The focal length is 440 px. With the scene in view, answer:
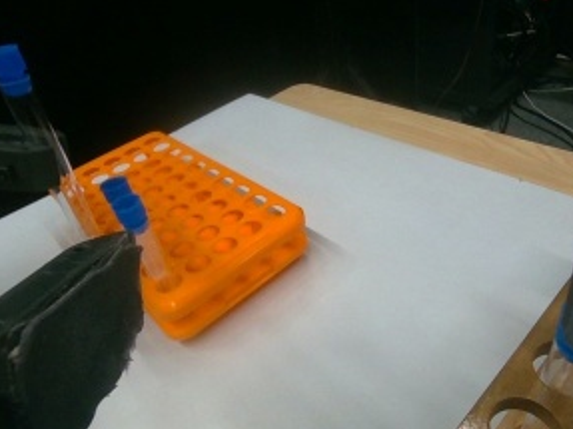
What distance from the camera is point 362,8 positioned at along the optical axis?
1.477 meters

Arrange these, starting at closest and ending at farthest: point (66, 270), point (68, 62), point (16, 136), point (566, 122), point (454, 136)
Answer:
point (66, 270), point (16, 136), point (454, 136), point (68, 62), point (566, 122)

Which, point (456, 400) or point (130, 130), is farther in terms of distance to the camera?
point (130, 130)

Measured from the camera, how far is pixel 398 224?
356mm

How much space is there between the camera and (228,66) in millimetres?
1320

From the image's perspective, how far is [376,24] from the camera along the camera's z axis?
1.484 meters

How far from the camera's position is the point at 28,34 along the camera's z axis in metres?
0.853

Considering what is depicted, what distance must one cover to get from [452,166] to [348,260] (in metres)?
0.153

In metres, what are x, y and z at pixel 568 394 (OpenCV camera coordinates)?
(0.098, 0.062, 0.144)

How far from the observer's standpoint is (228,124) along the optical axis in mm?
567

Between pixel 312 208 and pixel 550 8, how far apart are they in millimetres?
1859

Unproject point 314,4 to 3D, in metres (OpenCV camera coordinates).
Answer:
(0.100, -0.738, 1.535)

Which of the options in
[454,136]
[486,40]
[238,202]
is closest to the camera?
[238,202]

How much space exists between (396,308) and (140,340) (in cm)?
18.2

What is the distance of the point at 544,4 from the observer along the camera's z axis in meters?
1.697

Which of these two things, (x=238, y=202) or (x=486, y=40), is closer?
(x=238, y=202)

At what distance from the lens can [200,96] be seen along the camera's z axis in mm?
1263

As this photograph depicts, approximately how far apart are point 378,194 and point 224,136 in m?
0.231

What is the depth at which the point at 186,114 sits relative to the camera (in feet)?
4.073

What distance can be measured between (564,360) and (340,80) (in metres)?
1.619

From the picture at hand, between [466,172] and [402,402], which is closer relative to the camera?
[402,402]

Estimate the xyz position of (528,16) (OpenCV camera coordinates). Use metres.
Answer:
(0.934, -0.764, 1.638)

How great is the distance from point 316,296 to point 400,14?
136.9 cm
